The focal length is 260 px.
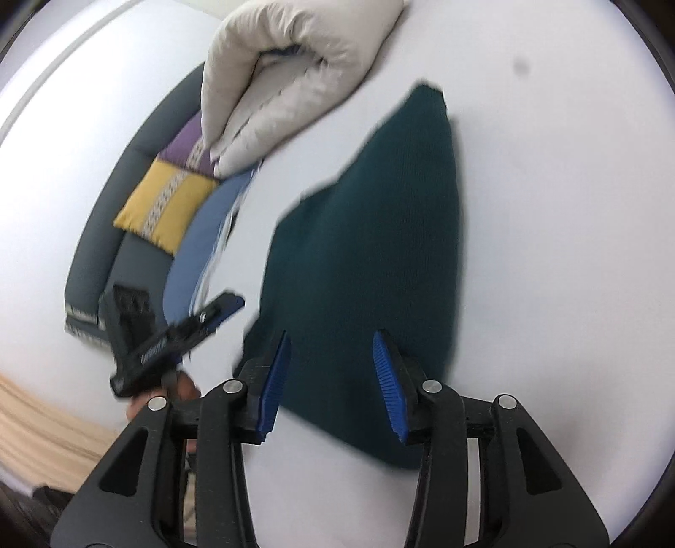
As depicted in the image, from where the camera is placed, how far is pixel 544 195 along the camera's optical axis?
0.449 feet

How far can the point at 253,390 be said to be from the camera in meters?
0.080

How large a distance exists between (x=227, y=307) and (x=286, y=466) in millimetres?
186

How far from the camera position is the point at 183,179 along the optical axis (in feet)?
3.291

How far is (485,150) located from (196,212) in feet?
3.625

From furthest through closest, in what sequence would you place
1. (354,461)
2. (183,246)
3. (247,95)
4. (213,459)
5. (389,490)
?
(183,246) → (247,95) → (354,461) → (389,490) → (213,459)

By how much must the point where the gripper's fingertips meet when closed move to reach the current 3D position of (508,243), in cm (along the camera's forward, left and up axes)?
(2.5, -12.4, 5.6)

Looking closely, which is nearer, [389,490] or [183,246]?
[389,490]

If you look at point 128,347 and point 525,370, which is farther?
point 128,347

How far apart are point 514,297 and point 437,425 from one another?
0.122m

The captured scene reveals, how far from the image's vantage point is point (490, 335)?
0.144m

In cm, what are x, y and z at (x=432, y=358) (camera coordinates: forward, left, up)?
(15.9, -6.8, -5.9)

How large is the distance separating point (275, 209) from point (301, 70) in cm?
34.3

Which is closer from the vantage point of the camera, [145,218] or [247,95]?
[247,95]

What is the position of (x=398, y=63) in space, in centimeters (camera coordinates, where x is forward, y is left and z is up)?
(38.3, -13.2, 40.9)

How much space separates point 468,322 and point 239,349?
38.0cm

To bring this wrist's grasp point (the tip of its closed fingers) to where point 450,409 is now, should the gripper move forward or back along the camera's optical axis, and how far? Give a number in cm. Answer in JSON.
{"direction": "back", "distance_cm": 6.3}

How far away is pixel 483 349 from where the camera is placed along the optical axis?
0.472 feet

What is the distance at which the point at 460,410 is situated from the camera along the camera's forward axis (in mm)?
65

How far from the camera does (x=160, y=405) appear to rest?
0.214 feet

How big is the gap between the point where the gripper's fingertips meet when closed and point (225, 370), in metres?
0.409

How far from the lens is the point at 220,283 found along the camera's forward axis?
67.5 centimetres

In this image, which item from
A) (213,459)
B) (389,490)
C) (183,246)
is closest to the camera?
(213,459)

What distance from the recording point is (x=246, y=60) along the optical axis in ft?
1.519

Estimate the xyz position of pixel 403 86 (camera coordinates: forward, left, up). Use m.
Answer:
(0.340, -0.118, 0.303)

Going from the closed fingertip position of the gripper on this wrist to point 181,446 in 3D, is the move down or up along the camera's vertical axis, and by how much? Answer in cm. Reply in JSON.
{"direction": "down", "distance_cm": 2.0}

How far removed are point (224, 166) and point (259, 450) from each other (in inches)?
37.27
